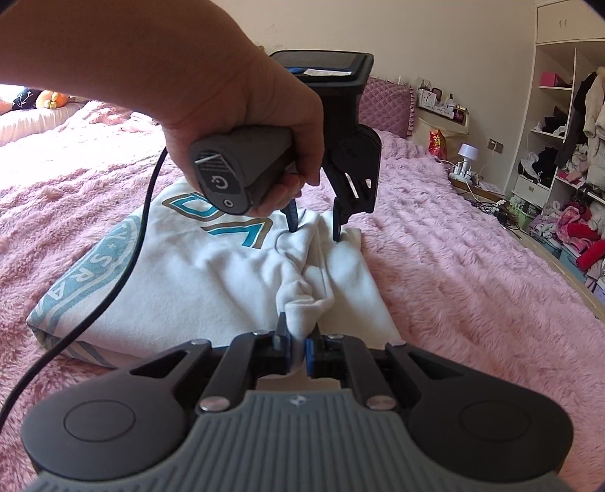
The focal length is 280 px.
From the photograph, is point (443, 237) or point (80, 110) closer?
point (443, 237)

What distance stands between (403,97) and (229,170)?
6.479 ft

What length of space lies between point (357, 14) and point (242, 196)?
2335 millimetres

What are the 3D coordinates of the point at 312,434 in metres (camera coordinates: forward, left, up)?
(0.047, -0.003, -0.035)

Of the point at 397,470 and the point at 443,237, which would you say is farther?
the point at 443,237

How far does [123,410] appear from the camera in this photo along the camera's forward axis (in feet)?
0.156

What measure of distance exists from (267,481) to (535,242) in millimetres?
1293

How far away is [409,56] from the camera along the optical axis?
1.668 metres

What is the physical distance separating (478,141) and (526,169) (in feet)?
1.829

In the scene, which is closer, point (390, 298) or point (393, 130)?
point (390, 298)

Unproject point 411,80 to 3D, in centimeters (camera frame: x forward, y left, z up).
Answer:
(175.7, -87.1, 133.3)

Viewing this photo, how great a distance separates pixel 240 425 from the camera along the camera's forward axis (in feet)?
0.161

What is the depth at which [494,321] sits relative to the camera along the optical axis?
24.5 cm

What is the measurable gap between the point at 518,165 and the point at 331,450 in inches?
113.38

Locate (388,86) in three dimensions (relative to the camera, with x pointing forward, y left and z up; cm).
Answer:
(163.9, -61.6, 115.3)

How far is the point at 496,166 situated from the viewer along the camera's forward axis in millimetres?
1976

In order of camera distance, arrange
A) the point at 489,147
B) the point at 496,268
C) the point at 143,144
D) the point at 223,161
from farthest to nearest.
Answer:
the point at 489,147
the point at 143,144
the point at 496,268
the point at 223,161

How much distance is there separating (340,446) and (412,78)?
2360 mm

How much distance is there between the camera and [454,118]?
66.17 inches

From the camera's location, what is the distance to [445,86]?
5.675ft

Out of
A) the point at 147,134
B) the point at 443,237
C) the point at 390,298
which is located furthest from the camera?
the point at 147,134

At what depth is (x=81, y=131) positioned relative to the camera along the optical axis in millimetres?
905

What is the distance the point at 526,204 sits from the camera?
183.6 centimetres
